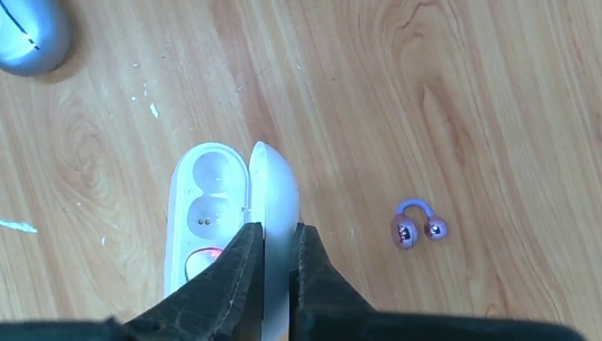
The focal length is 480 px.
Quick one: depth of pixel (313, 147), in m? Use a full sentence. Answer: The camera sees pixel (313, 147) at a depth of 0.263 metres.
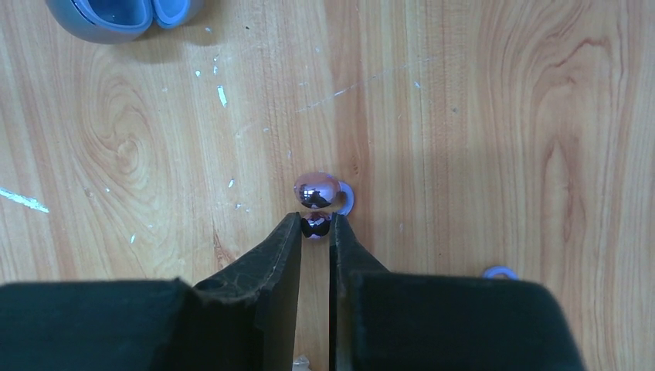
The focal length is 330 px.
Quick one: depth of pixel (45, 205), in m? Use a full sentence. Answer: The camera sees pixel (45, 205) at a depth of 0.151 metres.
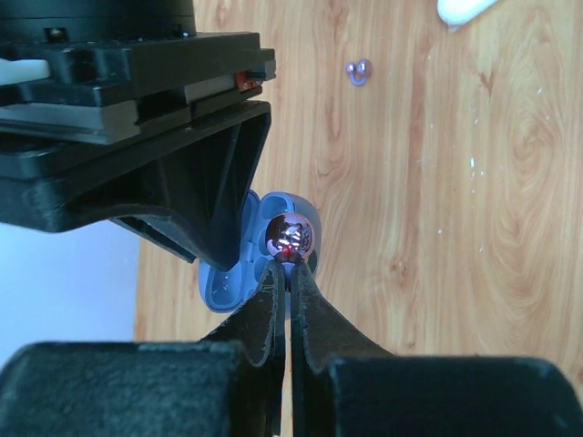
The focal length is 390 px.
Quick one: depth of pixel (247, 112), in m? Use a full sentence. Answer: The camera sees pixel (247, 112) at a depth of 0.141 metres.
